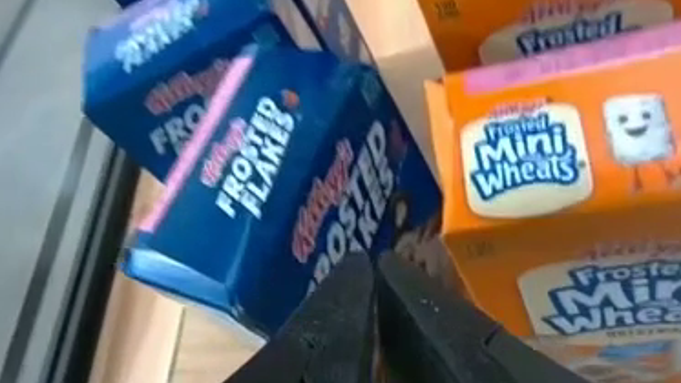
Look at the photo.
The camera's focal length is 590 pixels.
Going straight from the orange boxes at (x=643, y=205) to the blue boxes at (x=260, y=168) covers 0.081 metres.
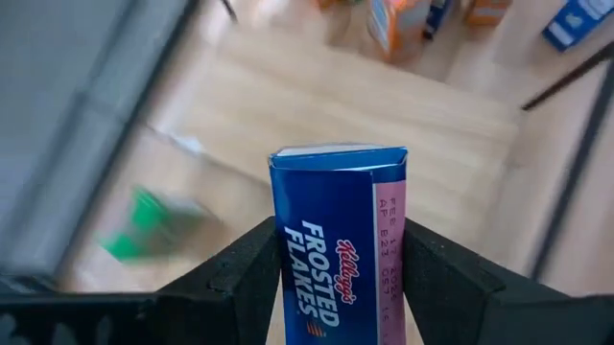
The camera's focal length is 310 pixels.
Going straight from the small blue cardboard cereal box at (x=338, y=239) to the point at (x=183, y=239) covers 0.354 metres.
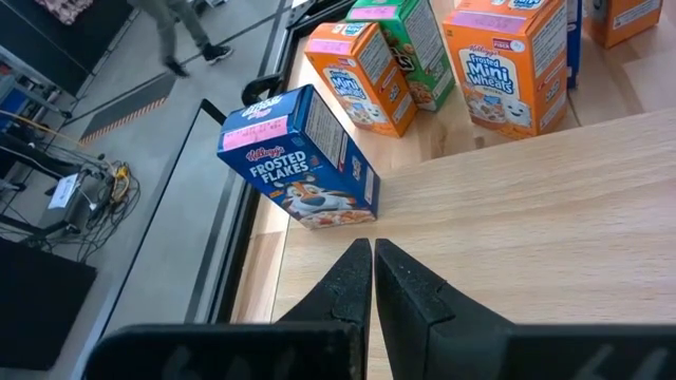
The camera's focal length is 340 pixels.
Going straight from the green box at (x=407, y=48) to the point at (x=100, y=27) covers 5.993 metres.
